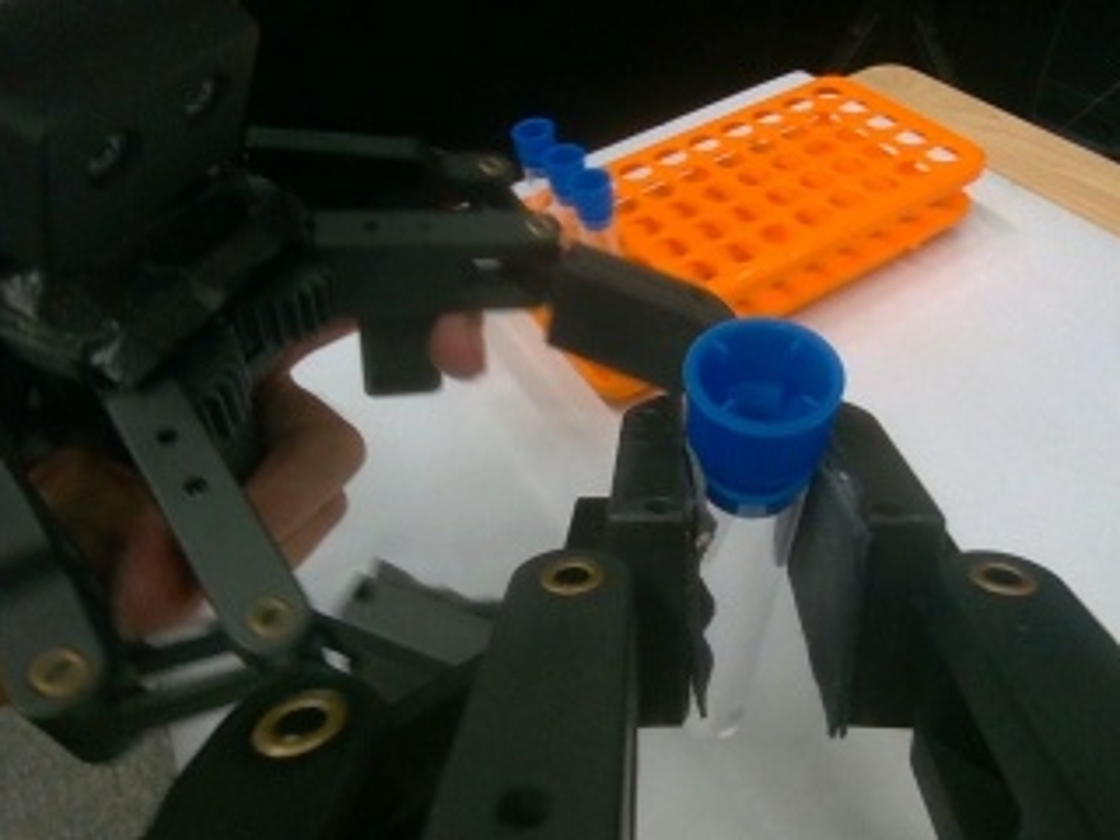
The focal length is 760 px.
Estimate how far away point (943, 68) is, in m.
1.44
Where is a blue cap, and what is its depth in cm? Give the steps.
Pixel: (764, 369)
Opposite edges: (763, 320), (763, 512)
Size in the image = 512 - 320 = 192 px
Real size: about 2.2 cm
Distance = focal length * real size / size in the image = 760 * 2.2 / 192 = 8.7 cm
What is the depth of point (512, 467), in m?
0.34
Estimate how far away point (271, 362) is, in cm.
14.5
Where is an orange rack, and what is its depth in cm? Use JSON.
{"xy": [775, 201], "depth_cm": 38.7}
